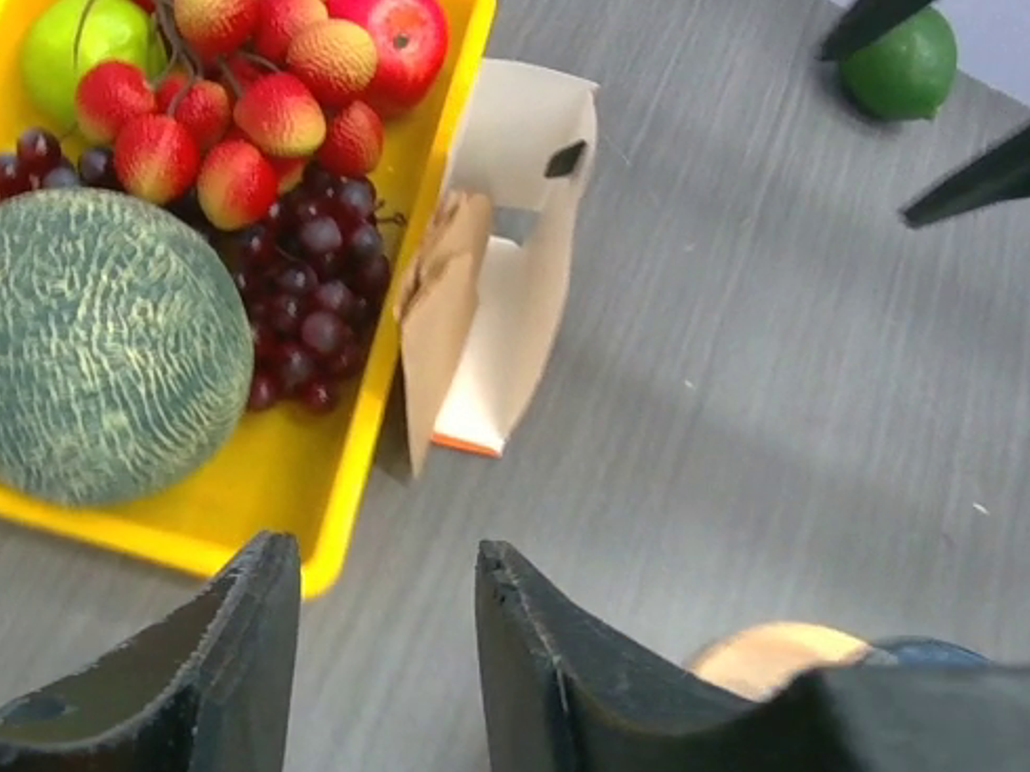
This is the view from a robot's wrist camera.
- Could you tell me how far apart the carton at [539, 165] and the green lime at [902, 76] really are, in cm? Answer in JSON.
- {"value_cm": 31.3}
- how long is the carton at [539, 165] actually, not in the image
[cm] Answer in JSON.
- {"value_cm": 18.6}
